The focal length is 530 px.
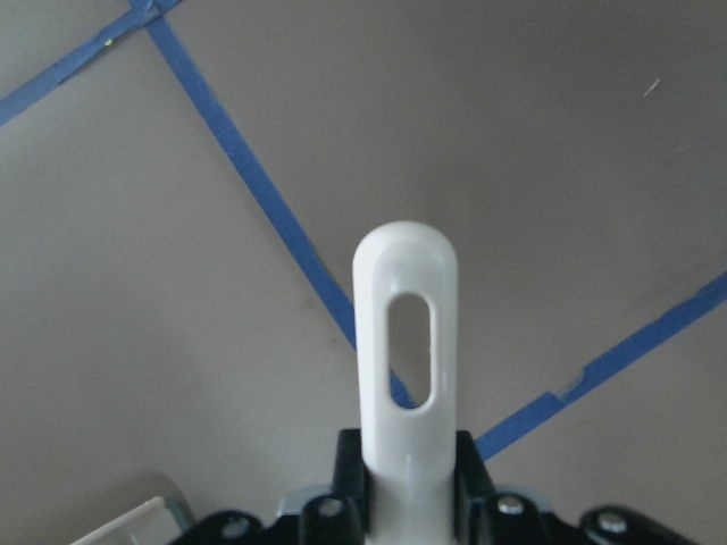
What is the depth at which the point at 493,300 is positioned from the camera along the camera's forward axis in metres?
0.225

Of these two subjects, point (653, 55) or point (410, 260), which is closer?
point (410, 260)

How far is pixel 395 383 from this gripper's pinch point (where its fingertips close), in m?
0.065

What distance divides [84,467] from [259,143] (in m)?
0.160

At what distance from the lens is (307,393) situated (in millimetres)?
226

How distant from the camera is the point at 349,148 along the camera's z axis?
22.8 centimetres

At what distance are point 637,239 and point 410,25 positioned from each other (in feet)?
0.439

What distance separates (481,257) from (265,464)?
0.128 meters

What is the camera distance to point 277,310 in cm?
22.7

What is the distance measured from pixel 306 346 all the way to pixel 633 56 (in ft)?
0.617

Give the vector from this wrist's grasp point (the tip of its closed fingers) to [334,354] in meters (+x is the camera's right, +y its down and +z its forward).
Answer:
(-0.025, -0.023, 0.066)

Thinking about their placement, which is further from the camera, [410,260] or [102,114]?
[102,114]

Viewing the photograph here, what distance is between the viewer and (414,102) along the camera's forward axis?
228mm

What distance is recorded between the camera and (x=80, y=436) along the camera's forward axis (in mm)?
229

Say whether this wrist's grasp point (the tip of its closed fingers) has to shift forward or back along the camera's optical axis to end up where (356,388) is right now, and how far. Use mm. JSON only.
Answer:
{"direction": "forward", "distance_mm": 65}

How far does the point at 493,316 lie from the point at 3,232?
0.713 ft

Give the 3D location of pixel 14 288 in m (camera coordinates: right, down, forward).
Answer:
(-0.154, 0.006, 0.231)

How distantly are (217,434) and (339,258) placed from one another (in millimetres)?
92

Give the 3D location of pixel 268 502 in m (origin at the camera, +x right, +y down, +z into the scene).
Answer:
(-0.041, 0.098, 0.225)

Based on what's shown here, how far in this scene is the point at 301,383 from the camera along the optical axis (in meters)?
0.226

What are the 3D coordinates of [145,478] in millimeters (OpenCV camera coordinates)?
(-95, 88, 227)

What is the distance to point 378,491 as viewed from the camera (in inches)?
5.31

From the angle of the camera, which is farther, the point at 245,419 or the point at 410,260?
the point at 245,419

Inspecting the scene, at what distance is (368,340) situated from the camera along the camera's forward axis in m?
0.131

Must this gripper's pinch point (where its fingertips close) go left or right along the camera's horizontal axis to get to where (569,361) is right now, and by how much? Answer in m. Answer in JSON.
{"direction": "right", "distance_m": 0.074}
